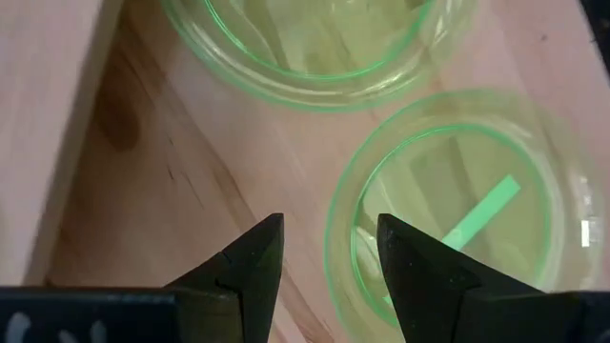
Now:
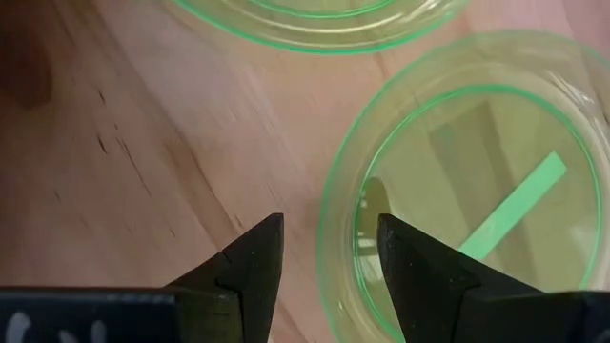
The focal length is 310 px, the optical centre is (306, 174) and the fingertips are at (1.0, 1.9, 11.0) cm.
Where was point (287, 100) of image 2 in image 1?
[303, 143]
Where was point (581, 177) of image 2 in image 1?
[532, 193]
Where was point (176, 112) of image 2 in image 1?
[223, 153]
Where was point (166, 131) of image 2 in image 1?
[215, 165]
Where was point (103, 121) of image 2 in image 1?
[171, 158]
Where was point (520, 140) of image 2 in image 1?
[481, 165]
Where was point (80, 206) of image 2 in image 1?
[155, 219]
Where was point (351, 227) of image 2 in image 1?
[350, 231]
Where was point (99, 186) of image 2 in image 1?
[168, 204]
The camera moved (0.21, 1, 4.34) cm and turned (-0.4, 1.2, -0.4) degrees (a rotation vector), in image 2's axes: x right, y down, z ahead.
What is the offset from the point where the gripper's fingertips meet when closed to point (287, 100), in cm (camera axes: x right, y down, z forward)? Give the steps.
In image 1: (303, 143)
Lens distortion: small
With the camera's turn undone = (303, 143) rotated by (0.4, -1.2, 0.4) degrees = (297, 141)
Parallax in y = 141 − 100 = 41 px
Pixels from centre = 141 − 174 = -33 px
Depth = (focal length × move down − pixels from centre × move ahead) / parallax = (310 × 1 − (-33) × 4.34) / 41 = (310 − (-143.22)) / 41 = 453.22 / 41 = 11.1 cm
Right of the camera = (x − centre x) × depth / focal length = (287 − 306) × 11.1 / 310 = -0.7 cm
Down from the camera = (y − centre y) × depth / focal length = (100 − 174) × 11.1 / 310 = -2.6 cm
From the fingertips = (right, down, depth) − fingertips = (-0.7, -2.6, 11.1) − (1.0, 1.9, 11.0) = (-1.7, -4.5, 0.1) cm
Between the fingers? no
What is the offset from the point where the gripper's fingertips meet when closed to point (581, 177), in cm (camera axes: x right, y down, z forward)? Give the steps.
In image 1: (532, 193)
Lens distortion: small
With the camera's turn undone = (532, 193) rotated by (0.4, -1.2, 0.4) degrees = (522, 192)
Parallax in x = 522 − 581 = -59 px
Pixels from centre = 522 − 306 = 216 px
Depth = (focal length × move right − pixels from centre × move ahead) / parallax = (310 × 0.21 − 216 × 4.34) / (-59) = (65.1 − 937.44) / (-59) = -872.34 / (-59) = 14.8 cm
Right of the camera ≈ 13.3 cm
Down from the camera ≈ 0.2 cm
From the fingertips = (right, down, depth) − fingertips = (13.3, 0.2, 14.8) − (1.0, 1.9, 11.0) = (12.3, -1.7, 3.8) cm
Between the fingers? no
